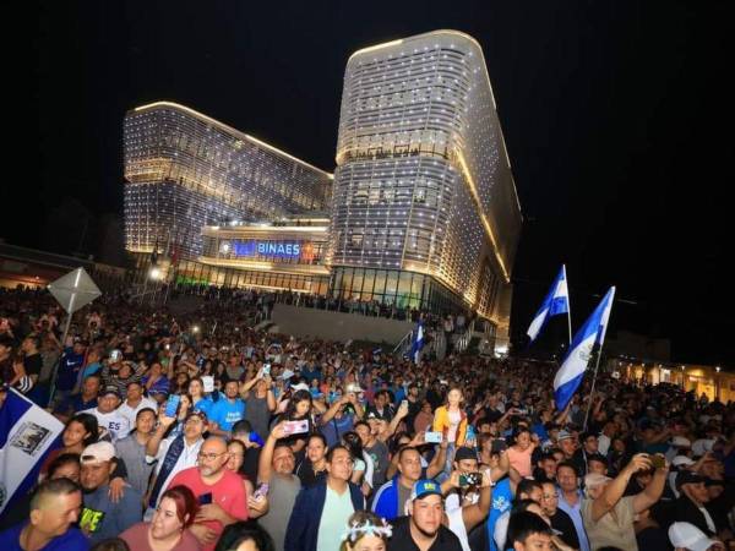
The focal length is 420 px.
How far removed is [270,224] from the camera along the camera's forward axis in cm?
5950

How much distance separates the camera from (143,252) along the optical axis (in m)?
71.4

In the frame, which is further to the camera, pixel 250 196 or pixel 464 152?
pixel 250 196

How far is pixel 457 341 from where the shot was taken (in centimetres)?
2894

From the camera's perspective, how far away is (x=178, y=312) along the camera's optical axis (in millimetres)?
33594

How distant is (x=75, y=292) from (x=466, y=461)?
677 centimetres

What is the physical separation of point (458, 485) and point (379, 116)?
46437mm

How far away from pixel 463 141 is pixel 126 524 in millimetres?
45802

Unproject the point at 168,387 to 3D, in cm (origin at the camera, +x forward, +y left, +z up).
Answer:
(821, 388, -218)

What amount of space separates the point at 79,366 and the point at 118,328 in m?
6.48

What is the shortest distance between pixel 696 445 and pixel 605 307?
2932 millimetres

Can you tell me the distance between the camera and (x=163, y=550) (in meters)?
2.80

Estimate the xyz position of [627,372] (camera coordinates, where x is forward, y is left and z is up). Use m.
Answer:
(53.62, -33.13, -12.40)

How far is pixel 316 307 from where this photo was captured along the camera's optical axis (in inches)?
1234

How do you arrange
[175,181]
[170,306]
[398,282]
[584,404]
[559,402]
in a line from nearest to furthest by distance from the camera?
[559,402], [584,404], [170,306], [398,282], [175,181]

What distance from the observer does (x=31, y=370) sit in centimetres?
671

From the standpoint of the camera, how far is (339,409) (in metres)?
6.55

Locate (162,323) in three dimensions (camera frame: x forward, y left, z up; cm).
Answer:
(1923, 937, -221)

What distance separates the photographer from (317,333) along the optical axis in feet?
96.4

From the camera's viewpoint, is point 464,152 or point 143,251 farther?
point 143,251

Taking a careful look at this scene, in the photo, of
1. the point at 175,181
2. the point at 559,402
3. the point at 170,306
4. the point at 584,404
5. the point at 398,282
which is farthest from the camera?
the point at 175,181

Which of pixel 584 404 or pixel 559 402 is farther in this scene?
pixel 584 404

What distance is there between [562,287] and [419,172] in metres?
31.8
